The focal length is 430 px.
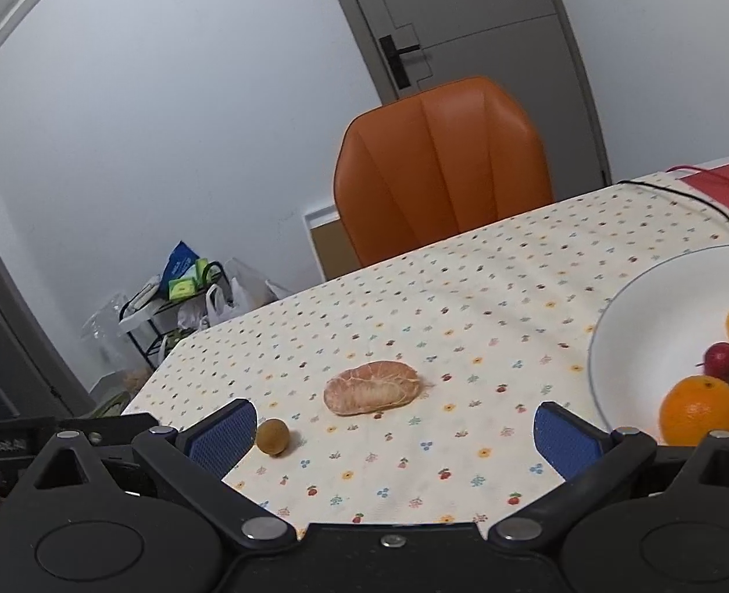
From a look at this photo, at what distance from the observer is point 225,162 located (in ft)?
6.108

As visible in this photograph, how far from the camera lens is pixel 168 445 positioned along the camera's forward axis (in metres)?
0.081

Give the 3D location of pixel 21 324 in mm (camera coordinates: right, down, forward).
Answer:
(-2248, 175, 2167)

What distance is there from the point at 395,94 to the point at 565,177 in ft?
2.775

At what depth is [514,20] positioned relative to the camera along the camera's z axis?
4.790 feet

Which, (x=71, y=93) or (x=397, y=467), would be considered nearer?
(x=397, y=467)

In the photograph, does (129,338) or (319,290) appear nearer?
(319,290)

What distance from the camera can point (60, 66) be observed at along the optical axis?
5.333 ft

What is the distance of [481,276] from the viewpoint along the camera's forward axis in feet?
1.346

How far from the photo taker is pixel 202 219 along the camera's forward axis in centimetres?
199.6

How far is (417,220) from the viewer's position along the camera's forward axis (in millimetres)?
1000

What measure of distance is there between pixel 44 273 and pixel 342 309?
266.9 centimetres

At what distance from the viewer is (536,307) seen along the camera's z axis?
1.088ft

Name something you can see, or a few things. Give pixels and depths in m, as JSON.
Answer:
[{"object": "white plate", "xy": [666, 300], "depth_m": 0.230}, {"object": "dark red fruit", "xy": [721, 358], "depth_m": 0.172}]

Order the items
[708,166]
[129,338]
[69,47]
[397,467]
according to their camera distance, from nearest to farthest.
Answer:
[397,467] → [708,166] → [69,47] → [129,338]

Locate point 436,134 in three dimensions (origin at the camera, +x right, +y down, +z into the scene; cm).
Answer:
(16.1, -37.3, 93.9)

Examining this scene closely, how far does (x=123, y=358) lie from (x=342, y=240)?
1.539 m

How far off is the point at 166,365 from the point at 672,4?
54.49 inches
